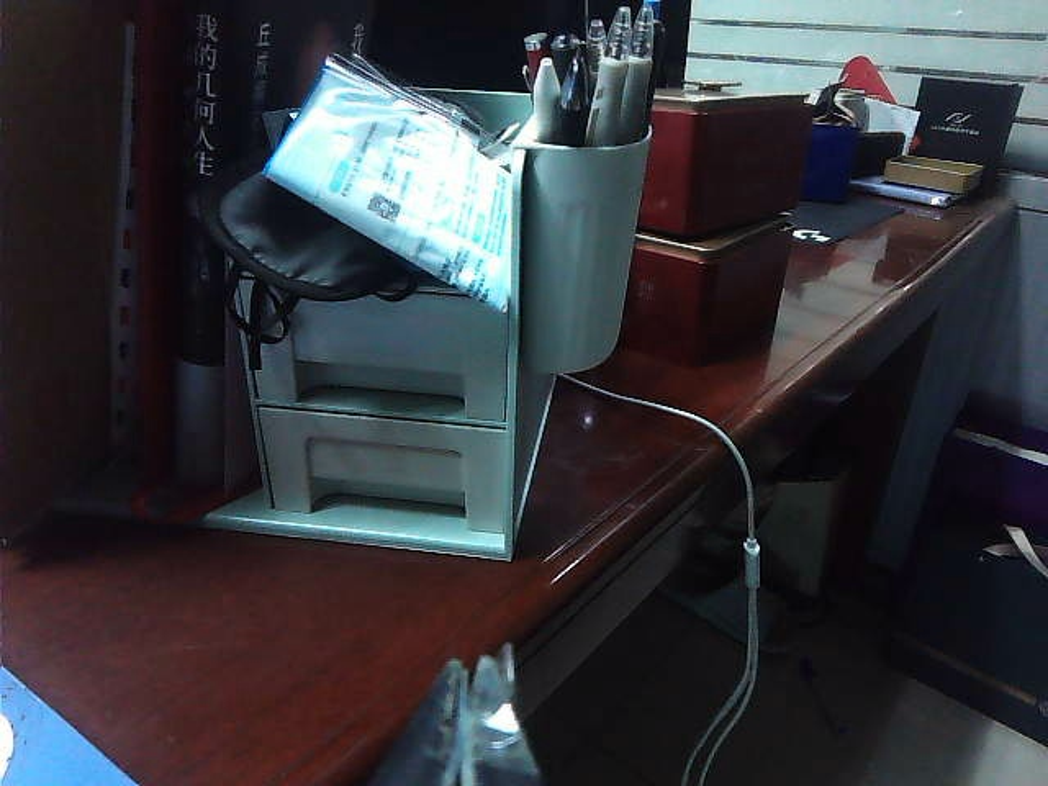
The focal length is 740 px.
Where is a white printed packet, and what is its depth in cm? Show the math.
Location: (377, 156)
Endpoints: (301, 111), (512, 234)
Size in pixels = sqrt((512 - 301)^2 + (234 - 111)^2) = 244 px
Actual size: about 9.1 cm
Depth = focal length * actual size / size in pixels = 740 * 9.1 / 244 = 27.6 cm
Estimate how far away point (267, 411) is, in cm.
34.4
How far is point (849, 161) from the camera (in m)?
1.052
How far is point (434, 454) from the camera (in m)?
0.347
